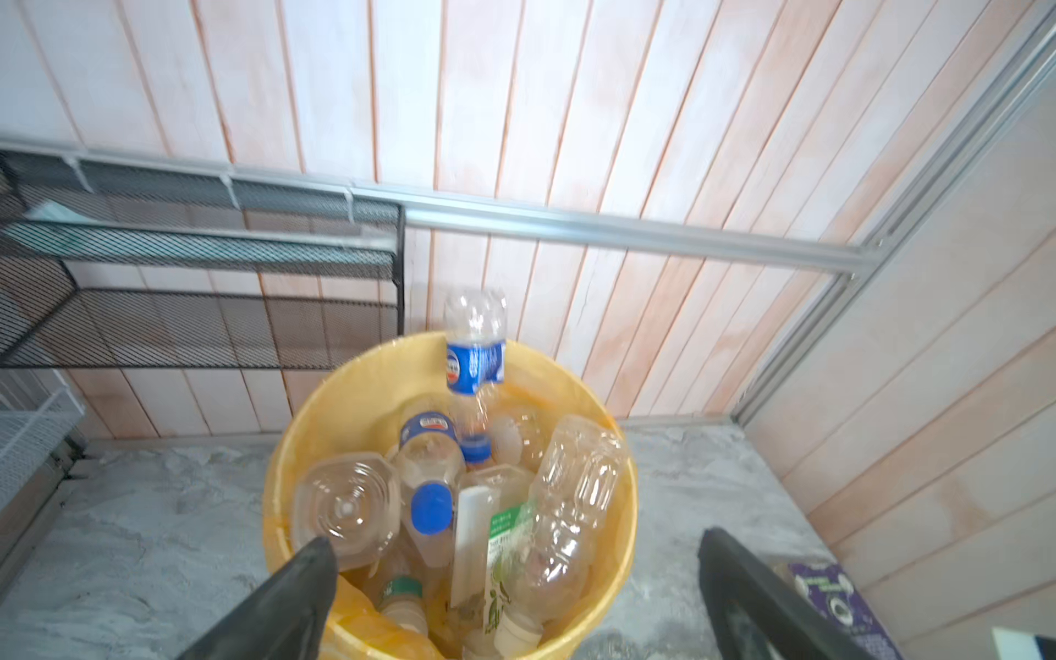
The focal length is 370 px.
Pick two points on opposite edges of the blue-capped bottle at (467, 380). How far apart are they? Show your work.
Actual size ≈ 6.1 cm
Endpoints: (446, 380), (503, 380)
Apparent size = 503 − 446 = 57 px
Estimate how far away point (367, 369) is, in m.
0.341
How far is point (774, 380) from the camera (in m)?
0.770
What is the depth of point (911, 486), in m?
0.579
